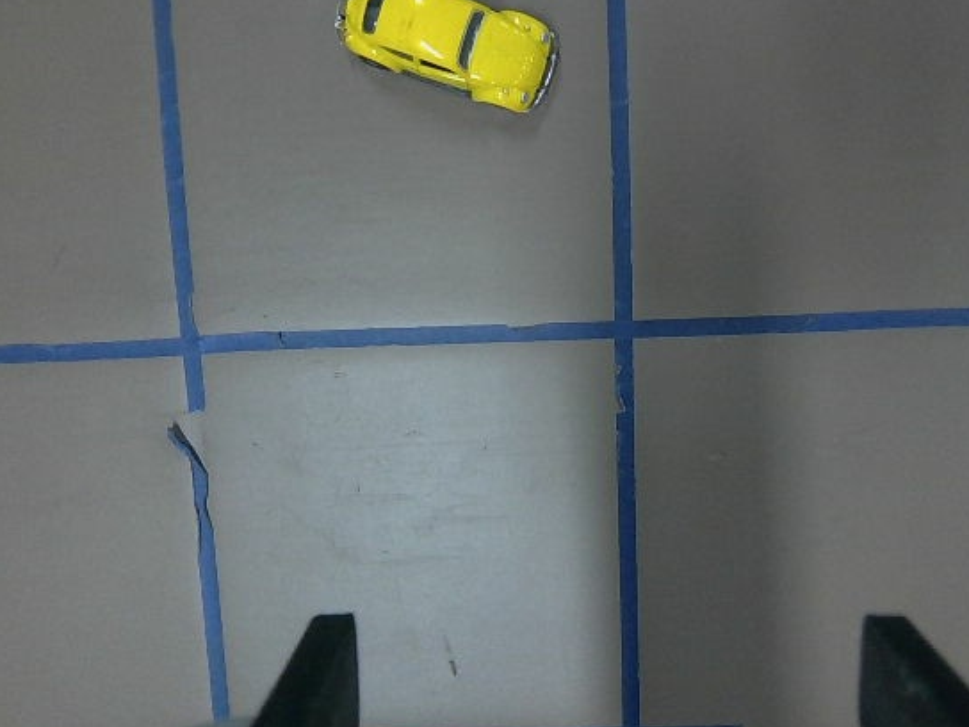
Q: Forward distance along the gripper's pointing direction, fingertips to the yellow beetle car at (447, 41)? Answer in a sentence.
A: The yellow beetle car at (447, 41) is 0.273 m ahead.
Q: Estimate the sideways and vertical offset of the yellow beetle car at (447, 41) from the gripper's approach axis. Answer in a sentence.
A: The alignment correction needed for the yellow beetle car at (447, 41) in gripper coordinates is 0.058 m to the left and 0.179 m up.
